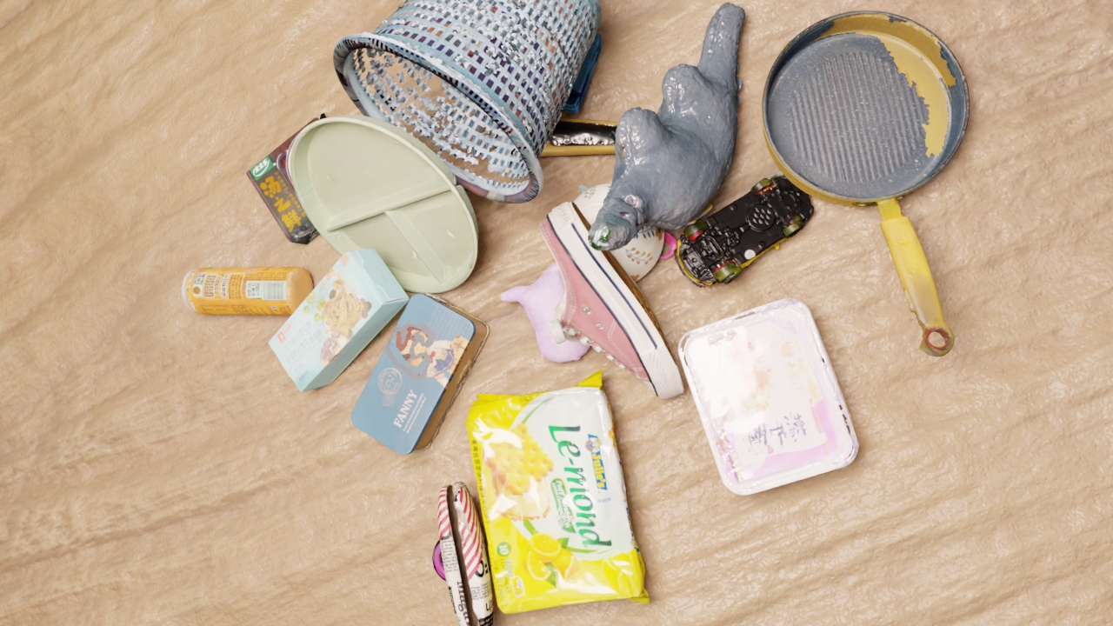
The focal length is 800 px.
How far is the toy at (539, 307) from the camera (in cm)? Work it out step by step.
Edge pixels: (531, 283), (575, 361)
Actual span ≈ 9.8 cm
Span in the image = √((575 − 531)² + (361 − 283)²) = 90 px
Distance = focal length × actual span / span in the image = 800 × 9.8 / 90 = 87.1 cm
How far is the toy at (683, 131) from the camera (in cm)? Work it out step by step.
Edge pixels: (722, 4), (663, 229)
Actual span ≈ 23.3 cm
Span in the image = √((722 − 663)² + (229 − 4)²) = 233 px
Distance = focal length × actual span / span in the image = 800 × 23.3 / 233 = 80.0 cm
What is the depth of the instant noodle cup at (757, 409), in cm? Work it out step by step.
Edge pixels: (739, 313), (799, 480)
Actual span ≈ 18.1 cm
Span in the image = √((799 − 739)² + (480 − 313)²) = 177 px
Distance = focal length × actual span / span in the image = 800 × 18.1 / 177 = 81.8 cm
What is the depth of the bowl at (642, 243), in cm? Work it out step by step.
Edge pixels: (580, 185), (655, 265)
Actual span ≈ 11.7 cm
Span in the image = √((655 − 580)² + (265 − 185)²) = 110 px
Distance = focal length × actual span / span in the image = 800 × 11.7 / 110 = 85.1 cm
